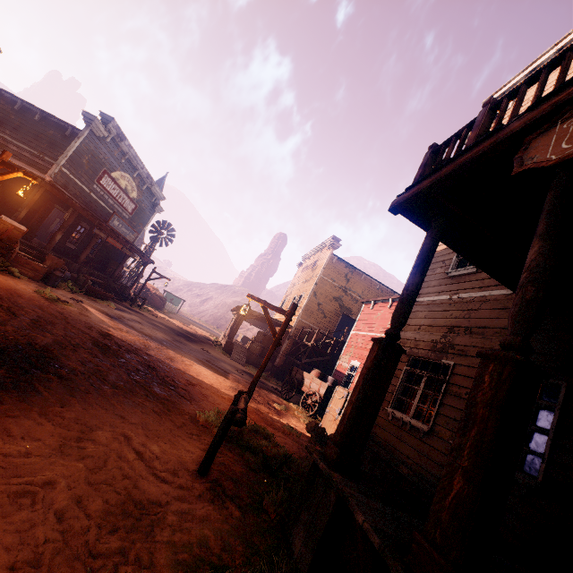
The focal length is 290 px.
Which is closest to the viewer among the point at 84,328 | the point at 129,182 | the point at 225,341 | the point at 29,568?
the point at 29,568

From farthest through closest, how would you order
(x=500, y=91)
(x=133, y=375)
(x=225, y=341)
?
(x=225, y=341), (x=500, y=91), (x=133, y=375)

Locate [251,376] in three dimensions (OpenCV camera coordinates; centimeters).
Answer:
(-200, 510, 1623)

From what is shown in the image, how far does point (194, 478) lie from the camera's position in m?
3.65

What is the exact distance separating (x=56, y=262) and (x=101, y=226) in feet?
15.7

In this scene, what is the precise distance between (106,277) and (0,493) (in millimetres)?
20342

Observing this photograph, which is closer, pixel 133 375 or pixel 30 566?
pixel 30 566

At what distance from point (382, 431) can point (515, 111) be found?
21.6 ft

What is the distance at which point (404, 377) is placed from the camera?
7203 millimetres

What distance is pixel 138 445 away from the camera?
12.0 ft

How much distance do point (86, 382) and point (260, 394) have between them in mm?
8346

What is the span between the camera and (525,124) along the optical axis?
2.57 metres

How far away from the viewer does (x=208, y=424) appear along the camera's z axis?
18.1 ft

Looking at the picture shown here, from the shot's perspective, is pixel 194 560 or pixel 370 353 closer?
pixel 194 560

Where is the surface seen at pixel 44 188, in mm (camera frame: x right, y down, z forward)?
(-10580, -4283, 12516)

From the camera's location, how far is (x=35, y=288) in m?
9.73

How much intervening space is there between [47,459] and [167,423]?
86.8 inches

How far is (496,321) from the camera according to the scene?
5668mm

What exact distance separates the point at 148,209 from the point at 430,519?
26.1m

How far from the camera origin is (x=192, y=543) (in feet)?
8.48

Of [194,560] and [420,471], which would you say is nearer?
[194,560]

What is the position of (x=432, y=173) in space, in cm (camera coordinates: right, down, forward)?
(193, -150, 378)

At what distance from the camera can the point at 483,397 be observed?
7.13 ft
